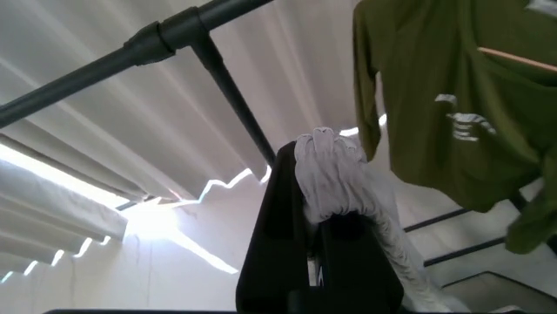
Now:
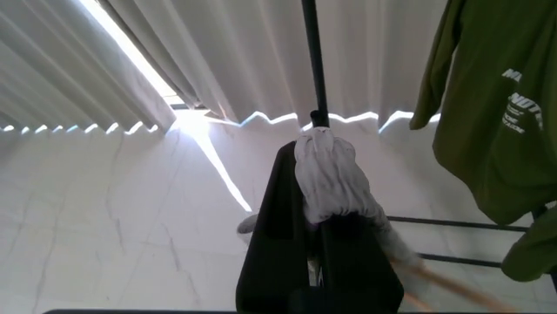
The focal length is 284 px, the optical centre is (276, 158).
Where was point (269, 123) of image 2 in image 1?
[227, 188]
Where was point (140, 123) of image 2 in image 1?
[89, 240]
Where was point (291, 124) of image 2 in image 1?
[249, 180]
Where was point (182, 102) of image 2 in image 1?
[127, 201]
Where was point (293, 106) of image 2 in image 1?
[244, 163]
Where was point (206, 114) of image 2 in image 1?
[159, 203]
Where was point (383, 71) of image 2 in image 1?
[315, 103]
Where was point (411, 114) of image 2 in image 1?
[354, 129]
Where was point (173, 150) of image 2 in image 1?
[137, 255]
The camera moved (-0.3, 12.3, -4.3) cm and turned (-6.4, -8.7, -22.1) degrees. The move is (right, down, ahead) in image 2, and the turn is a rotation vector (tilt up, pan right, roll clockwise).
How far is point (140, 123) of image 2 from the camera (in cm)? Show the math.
In image 1: (89, 240)
Lens distortion: small
Corrected for the turn = (89, 240) rotated by (6.4, 8.7, 22.1) degrees = (137, 141)
Disparity in y = 141 − 123 = 18 px
Pixels from centre = 141 − 158 = -17 px
Depth = (focal length × move down − pixels from centre × move ahead) ÷ disparity = (284 × 12.3 − (-17) × (-4.3)) ÷ 18 = (3493.2 − 73.1) ÷ 18 = 3420.1 ÷ 18 = 190.0 cm
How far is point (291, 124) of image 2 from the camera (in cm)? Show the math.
In image 1: (249, 180)
Lens distortion: small
Corrected for the turn = (249, 180) rotated by (6.4, 8.7, 22.1) degrees = (291, 145)
Disparity in y = 145 − 124 = 21 px
Pixels from centre = 145 − 158 = -13 px
Depth = (focal length × move down − pixels from centre × move ahead) ÷ disparity = (284 × 12.3 − (-13) × (-4.3)) ÷ 21 = (3493.2 − 55.9) ÷ 21 = 3437.3 ÷ 21 = 163.7 cm
